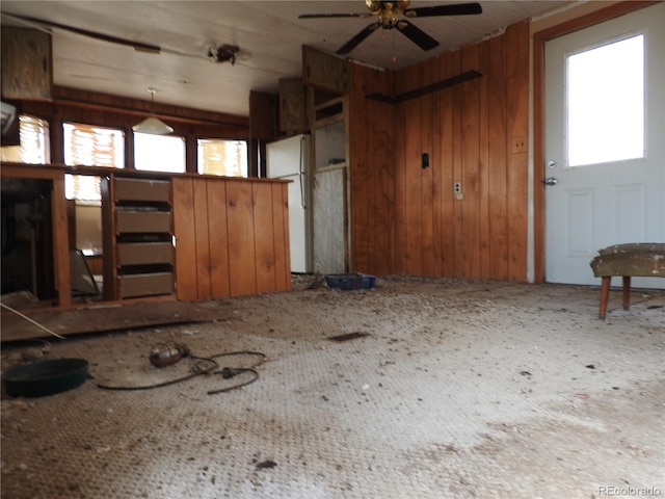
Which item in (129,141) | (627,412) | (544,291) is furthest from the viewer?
(129,141)

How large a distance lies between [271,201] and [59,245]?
1.62 m

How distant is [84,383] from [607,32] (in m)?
4.50

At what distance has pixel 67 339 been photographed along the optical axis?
2.04 metres

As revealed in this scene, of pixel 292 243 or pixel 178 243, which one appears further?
pixel 292 243

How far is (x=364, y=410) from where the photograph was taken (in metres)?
1.19

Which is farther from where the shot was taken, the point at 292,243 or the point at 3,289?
the point at 292,243

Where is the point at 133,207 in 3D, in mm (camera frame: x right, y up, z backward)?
(-1470, 311, -3072)

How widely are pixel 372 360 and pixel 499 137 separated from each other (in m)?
3.50

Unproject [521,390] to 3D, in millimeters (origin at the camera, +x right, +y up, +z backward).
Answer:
(597, -445, -1315)

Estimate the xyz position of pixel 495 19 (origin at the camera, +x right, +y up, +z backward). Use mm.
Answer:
(1610, 2279, -4117)

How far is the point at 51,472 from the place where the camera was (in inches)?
34.5

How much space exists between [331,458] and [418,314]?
69.4 inches

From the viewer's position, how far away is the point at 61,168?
2.73 meters

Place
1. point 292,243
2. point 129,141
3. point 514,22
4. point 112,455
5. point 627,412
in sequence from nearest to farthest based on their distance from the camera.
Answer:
point 112,455 < point 627,412 < point 514,22 < point 292,243 < point 129,141

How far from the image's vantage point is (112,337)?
2.10 meters

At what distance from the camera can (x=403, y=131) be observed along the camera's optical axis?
532 cm

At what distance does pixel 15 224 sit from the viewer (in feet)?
10.5

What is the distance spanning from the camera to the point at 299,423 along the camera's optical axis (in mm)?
1101

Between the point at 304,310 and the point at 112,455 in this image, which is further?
the point at 304,310

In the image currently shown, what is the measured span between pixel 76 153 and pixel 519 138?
669 cm

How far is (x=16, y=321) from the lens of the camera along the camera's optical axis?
2.26m

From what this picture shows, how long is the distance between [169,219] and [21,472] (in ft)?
8.02
